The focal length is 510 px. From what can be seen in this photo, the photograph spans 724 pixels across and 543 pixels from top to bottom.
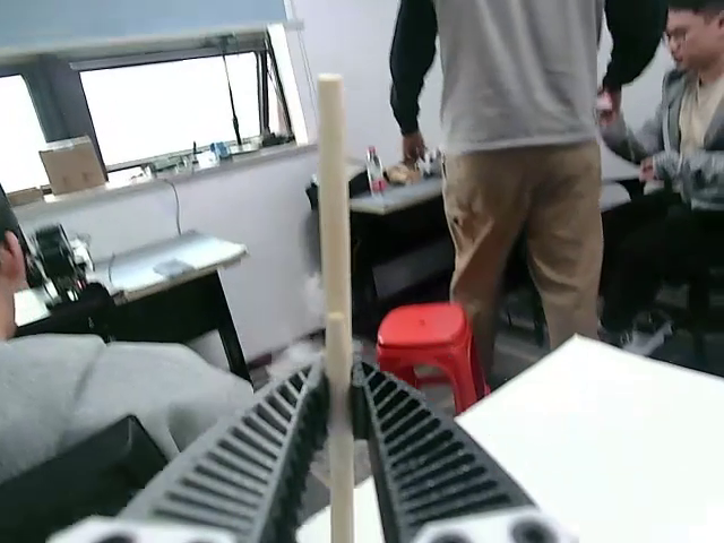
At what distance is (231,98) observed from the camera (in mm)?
2309

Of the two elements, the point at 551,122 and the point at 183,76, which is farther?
the point at 183,76

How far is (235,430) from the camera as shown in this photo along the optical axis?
0.334ft

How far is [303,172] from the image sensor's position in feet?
7.482

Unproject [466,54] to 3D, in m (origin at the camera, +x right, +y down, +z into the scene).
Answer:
(0.236, -0.498, 1.174)

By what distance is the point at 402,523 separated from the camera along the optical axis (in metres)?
0.082

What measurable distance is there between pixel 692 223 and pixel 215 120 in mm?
1889

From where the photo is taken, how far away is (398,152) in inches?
100.50

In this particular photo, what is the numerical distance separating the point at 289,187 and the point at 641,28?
58.49 inches

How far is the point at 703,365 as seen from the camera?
166.2cm

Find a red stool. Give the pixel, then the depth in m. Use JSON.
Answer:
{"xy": [430, 333], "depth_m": 1.436}

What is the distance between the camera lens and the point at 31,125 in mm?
1893

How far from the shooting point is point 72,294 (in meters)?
1.070

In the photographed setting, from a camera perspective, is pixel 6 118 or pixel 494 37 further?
pixel 6 118

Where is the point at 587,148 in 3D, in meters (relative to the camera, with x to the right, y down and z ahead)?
(0.531, -0.293, 1.215)

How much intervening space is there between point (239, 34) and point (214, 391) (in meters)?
2.050

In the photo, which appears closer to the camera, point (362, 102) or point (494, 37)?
point (494, 37)

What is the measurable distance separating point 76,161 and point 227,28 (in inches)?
31.35

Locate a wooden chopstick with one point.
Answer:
(330,192)
